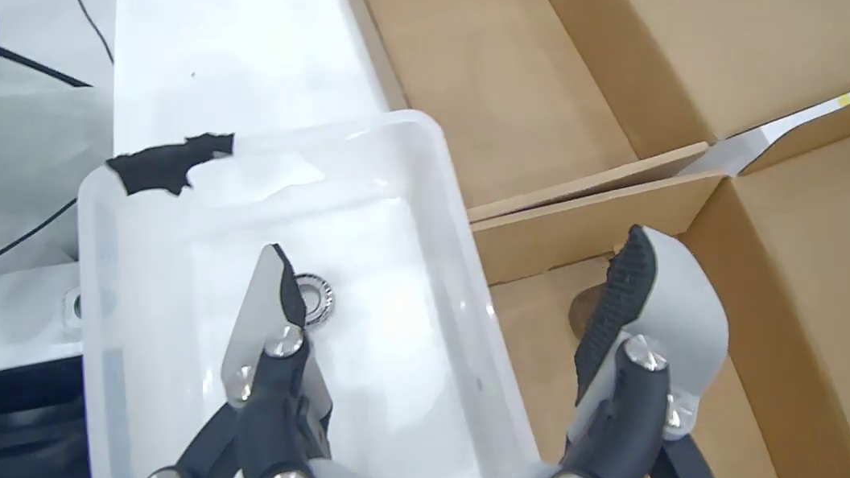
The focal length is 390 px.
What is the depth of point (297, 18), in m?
0.354
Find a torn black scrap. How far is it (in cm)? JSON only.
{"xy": [168, 162], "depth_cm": 20.3}
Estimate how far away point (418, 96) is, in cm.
33.6
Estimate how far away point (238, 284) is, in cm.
27.5
